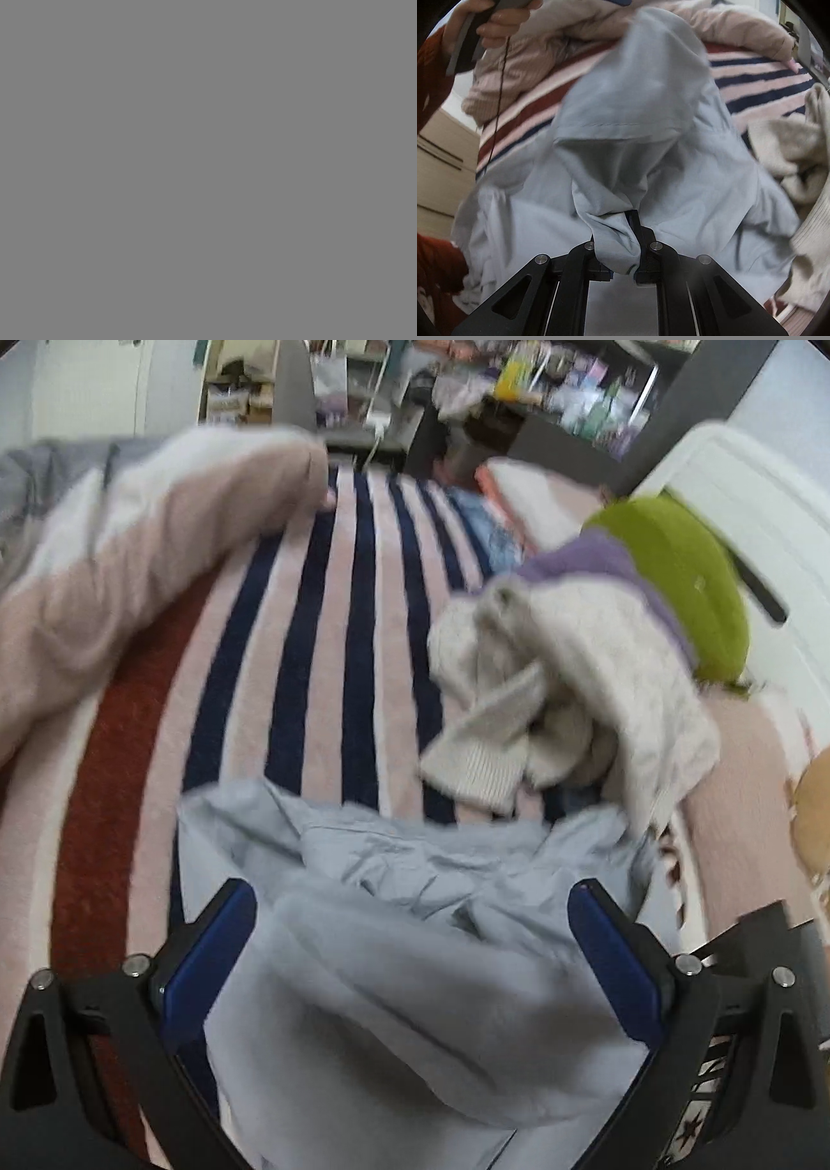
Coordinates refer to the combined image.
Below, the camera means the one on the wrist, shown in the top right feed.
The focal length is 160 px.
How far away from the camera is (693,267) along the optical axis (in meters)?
0.060

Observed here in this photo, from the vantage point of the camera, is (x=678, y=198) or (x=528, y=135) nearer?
(x=678, y=198)

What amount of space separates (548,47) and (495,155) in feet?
1.115

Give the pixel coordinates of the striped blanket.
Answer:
(760, 75)

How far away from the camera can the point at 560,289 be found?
1.81 inches

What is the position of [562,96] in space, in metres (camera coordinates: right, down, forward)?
(-0.135, -0.184, 0.321)

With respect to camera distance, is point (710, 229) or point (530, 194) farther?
point (530, 194)

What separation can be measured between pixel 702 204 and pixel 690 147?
63 mm

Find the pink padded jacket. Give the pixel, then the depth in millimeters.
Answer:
(525,67), 311 millimeters

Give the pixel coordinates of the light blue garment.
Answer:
[629, 124]

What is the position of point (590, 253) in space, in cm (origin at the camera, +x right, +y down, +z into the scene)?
(-1.6, 4.0, 7.3)

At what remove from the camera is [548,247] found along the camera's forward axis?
178 mm

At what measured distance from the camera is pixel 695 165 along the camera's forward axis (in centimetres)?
15.8

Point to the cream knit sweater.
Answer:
(798, 160)

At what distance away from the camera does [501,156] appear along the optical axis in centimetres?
30.7

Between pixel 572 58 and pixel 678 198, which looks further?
pixel 572 58

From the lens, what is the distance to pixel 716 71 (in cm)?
26.2

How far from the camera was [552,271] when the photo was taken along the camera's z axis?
0.061 metres

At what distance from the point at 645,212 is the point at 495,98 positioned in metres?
0.536

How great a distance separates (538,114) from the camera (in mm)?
319

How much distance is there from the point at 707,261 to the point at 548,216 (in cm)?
19.2
